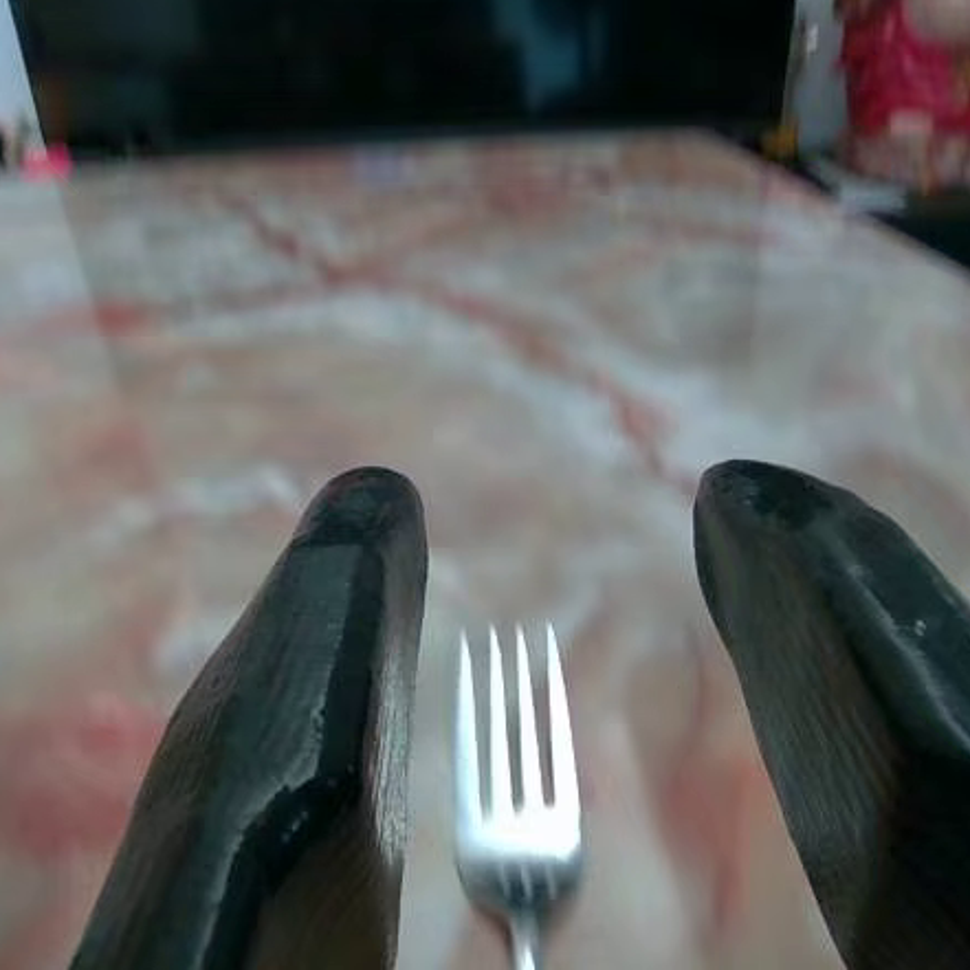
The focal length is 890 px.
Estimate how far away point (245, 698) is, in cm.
6.2
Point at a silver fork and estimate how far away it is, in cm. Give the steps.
Location: (520, 832)
Edges: (456, 798), (579, 798)
Span in pixels = 579 - 456 = 123 px
Actual span ≈ 2.3 cm
Depth = focal length * actual span / span in pixels = 890 * 2.3 / 123 = 16.6 cm
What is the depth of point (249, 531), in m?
0.247
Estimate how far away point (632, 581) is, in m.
0.220
